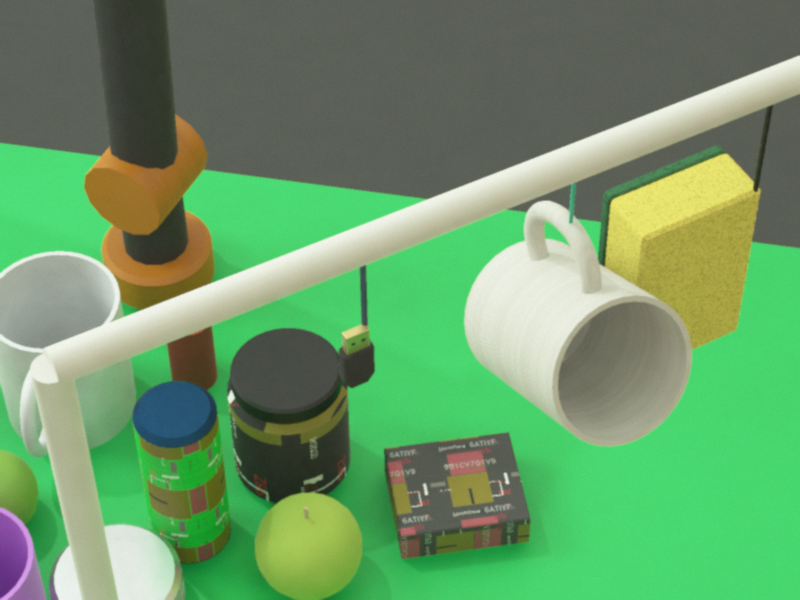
Kindly provide the distance between the plug seen at (356, 356) and the can seen at (183, 468).
(A) 2.5 feet (B) 1.2 feet (C) 5.5 feet

(B) 1.2 feet

Kindly provide the distance between the mug seen at (607, 354) and the jar seen at (288, 414).
(A) 1.7 feet (B) 1.0 feet

(B) 1.0 feet

Kindly provide the distance between the surface at (156, 471) and the surface at (6, 333).
(A) 0.4 feet (B) 0.7 feet

(B) 0.7 feet

Kindly provide the distance between the surface at (309, 362) and the surface at (781, 22).
(A) 10.9 feet (B) 6.3 feet

(B) 6.3 feet

Kindly provide the distance between the surface at (152, 213) and the surface at (755, 546).
(A) 0.8 feet (B) 1.5 feet (C) 3.1 feet (D) 6.3 feet

(B) 1.5 feet

